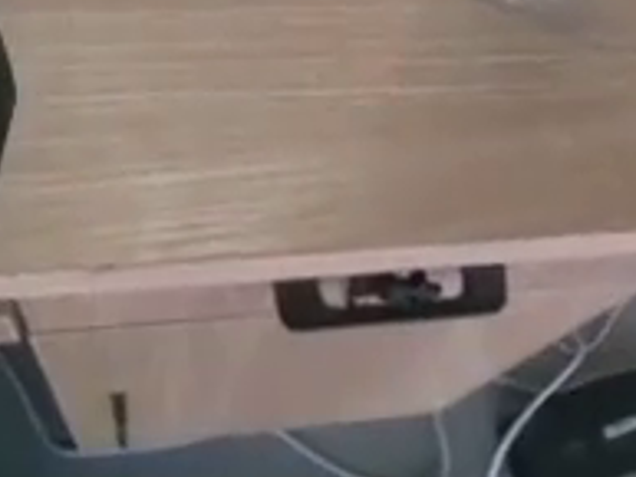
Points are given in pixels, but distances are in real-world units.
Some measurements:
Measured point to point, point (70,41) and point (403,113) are 5 inches apart.
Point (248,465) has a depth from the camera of 43 inches.
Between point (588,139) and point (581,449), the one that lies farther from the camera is point (581,449).
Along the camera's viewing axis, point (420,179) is 15 inches out.
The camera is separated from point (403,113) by 15 inches.
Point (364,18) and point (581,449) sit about 33 inches from each other.
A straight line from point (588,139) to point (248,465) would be 30 inches long.
